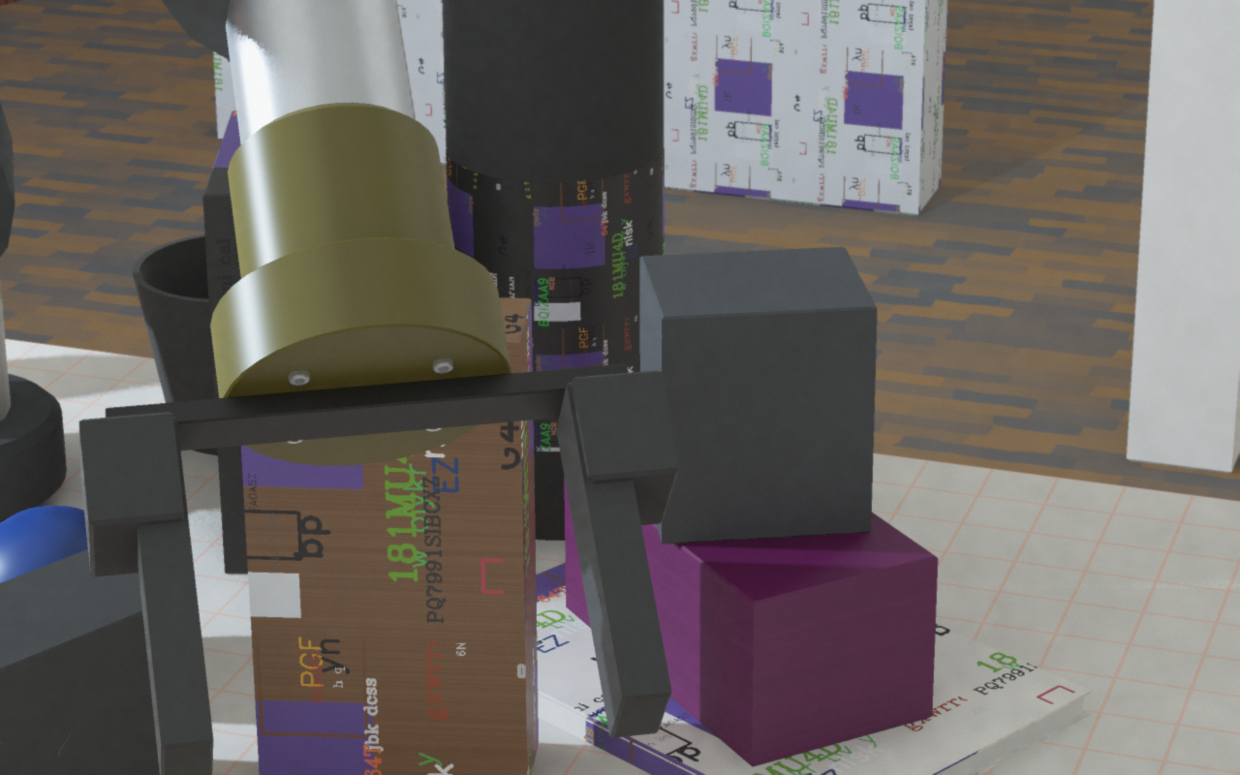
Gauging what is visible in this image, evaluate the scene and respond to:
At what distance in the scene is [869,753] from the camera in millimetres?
1154

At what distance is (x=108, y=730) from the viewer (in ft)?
3.610

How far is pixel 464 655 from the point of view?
1128 millimetres

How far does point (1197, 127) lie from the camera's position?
9.787 ft

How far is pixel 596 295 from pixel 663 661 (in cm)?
56.4

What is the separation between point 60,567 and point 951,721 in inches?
12.63

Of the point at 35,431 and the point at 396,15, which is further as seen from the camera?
the point at 35,431

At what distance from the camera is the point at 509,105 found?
126.9 centimetres

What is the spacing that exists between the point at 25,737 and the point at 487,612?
0.161 m

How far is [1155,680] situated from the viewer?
4.017ft

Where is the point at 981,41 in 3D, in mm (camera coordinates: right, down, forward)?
(487, -466, 4400)

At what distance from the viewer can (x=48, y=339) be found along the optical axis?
343.2 centimetres

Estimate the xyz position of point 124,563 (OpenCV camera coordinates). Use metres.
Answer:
(-0.115, 0.041, 0.761)

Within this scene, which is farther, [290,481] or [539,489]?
[539,489]

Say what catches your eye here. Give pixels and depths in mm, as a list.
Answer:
- box (763, 390): 1142 mm

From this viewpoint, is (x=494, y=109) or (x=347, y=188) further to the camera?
(x=494, y=109)

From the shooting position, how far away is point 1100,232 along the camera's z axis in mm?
3716

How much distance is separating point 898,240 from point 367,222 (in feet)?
9.664
